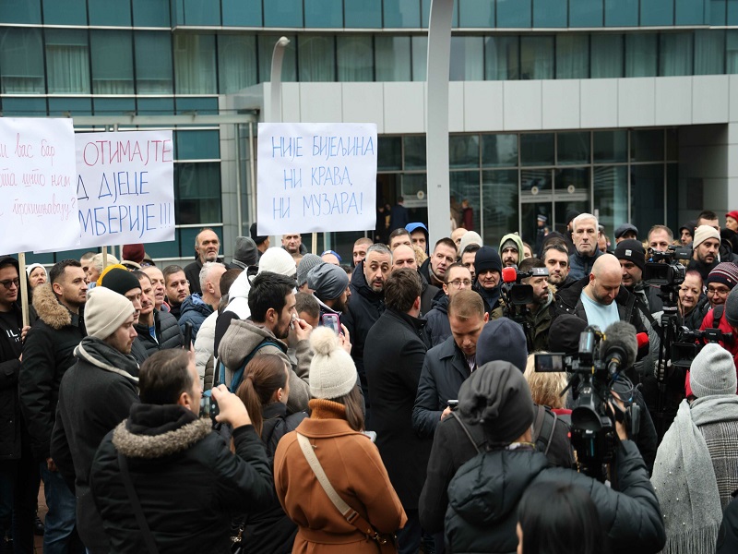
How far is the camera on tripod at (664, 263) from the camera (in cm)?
616.0
